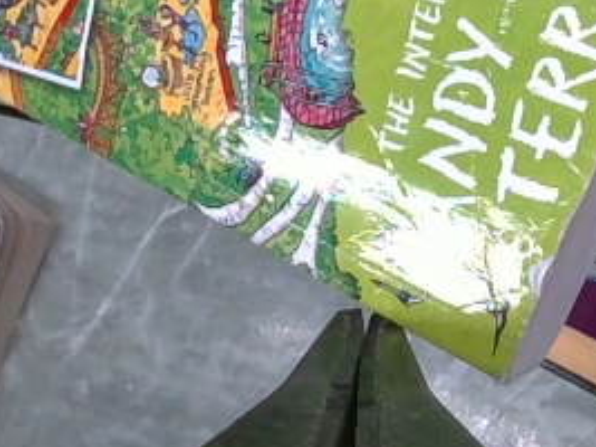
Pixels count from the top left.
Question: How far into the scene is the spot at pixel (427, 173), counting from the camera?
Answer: 0.125 m

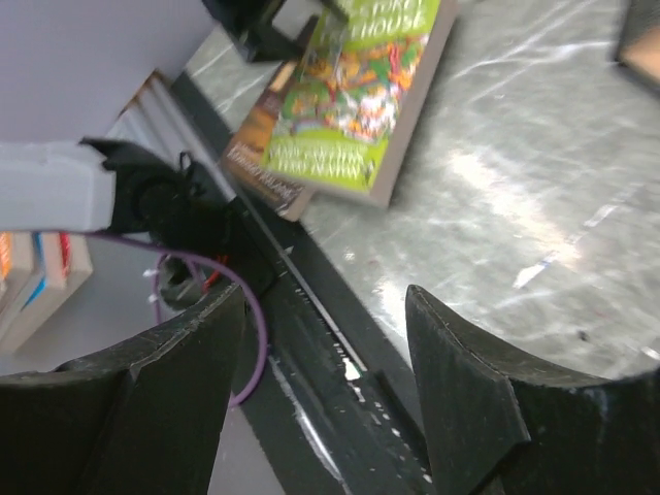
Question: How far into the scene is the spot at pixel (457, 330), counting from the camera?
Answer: 0.099 m

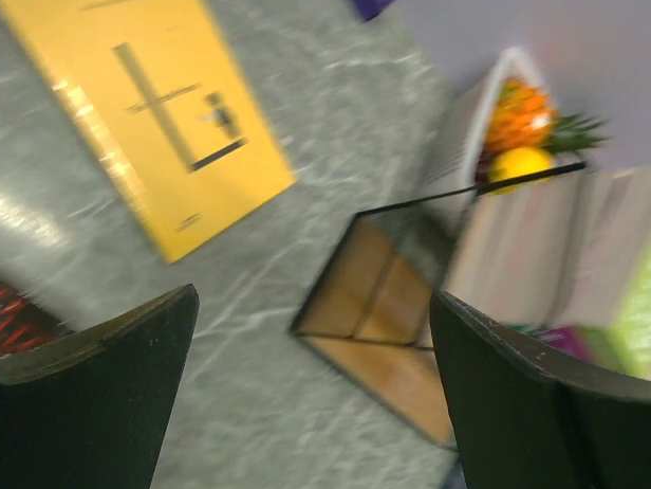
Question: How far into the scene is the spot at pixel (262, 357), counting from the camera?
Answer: 0.395 m

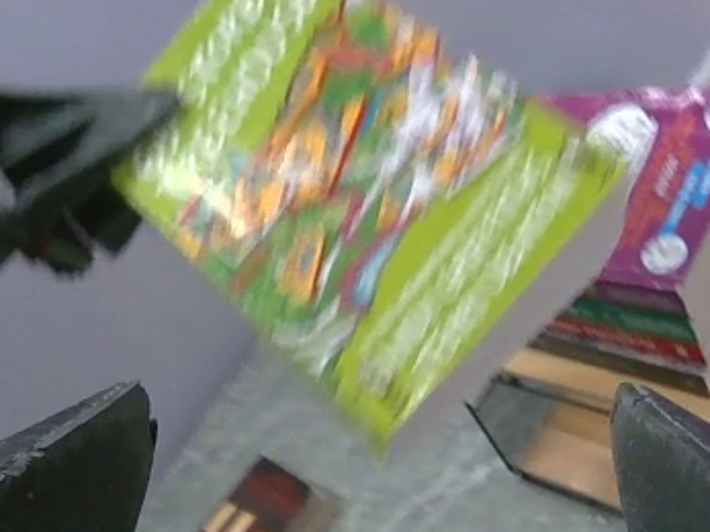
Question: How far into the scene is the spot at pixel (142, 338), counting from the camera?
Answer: 0.937 m

